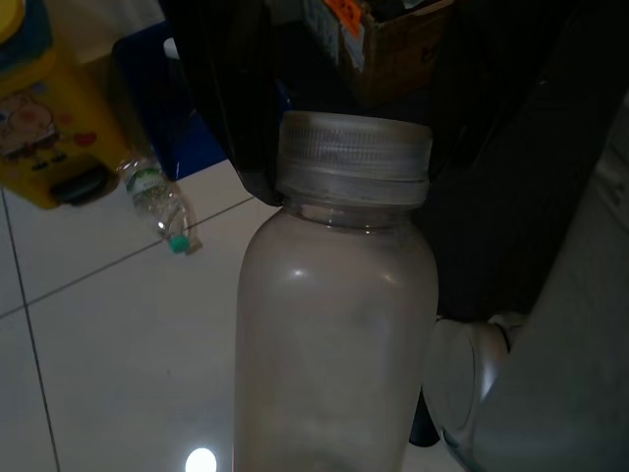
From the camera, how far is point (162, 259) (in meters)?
0.57

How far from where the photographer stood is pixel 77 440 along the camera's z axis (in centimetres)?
48.7

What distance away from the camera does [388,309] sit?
9.5 centimetres

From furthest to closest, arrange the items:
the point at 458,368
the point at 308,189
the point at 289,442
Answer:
1. the point at 458,368
2. the point at 289,442
3. the point at 308,189

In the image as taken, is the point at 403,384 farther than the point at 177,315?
No

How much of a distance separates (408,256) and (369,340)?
2.4 cm

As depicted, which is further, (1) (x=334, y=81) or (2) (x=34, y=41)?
(1) (x=334, y=81)

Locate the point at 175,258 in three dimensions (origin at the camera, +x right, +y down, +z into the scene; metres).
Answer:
(-0.207, 0.024, 0.570)

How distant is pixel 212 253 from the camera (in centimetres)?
57.0

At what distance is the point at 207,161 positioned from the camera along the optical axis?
62.8 centimetres

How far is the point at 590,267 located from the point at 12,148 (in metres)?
0.62

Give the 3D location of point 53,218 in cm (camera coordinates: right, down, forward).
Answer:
(-41.0, -3.5, 60.3)

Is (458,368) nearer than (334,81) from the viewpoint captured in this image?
Yes

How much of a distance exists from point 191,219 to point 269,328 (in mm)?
523

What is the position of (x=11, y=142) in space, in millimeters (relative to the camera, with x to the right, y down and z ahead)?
(-383, -124, 486)

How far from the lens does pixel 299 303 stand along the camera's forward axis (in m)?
0.09

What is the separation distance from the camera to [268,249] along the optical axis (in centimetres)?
9.7

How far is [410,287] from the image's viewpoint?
0.10m

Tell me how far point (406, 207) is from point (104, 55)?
741 mm

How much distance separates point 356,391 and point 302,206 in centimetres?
5.4

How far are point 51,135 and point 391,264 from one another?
571 mm

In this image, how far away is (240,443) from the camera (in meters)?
0.13

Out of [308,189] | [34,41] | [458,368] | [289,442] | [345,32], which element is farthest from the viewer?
[345,32]
